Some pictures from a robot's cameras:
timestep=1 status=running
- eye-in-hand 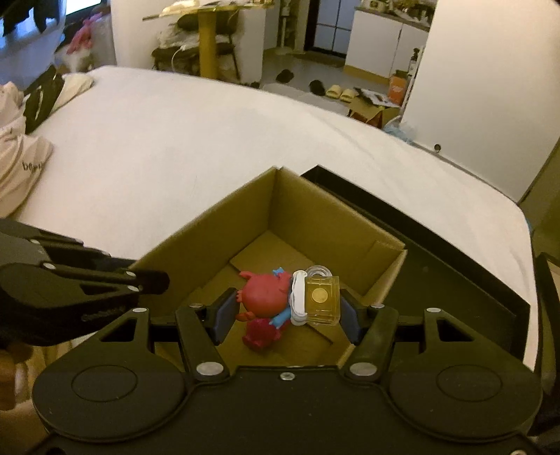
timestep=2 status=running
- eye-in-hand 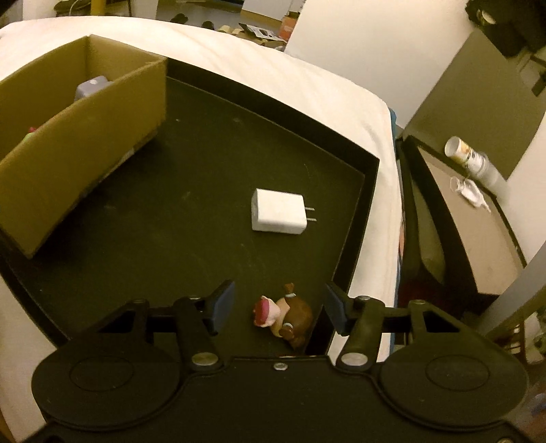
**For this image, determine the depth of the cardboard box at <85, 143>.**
14.3 cm.

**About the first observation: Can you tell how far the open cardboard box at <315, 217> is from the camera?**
27.0 cm.

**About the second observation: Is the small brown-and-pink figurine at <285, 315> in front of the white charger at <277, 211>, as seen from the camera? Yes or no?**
Yes.

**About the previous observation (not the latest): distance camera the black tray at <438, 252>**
33.4 cm.

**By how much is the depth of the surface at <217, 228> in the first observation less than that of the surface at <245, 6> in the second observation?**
168.1 cm.

